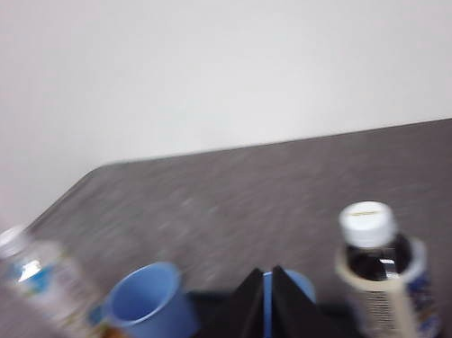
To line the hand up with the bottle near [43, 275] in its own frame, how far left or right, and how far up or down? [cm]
left by 24.1 and down by 18.0
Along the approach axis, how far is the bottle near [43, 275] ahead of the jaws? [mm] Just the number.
272
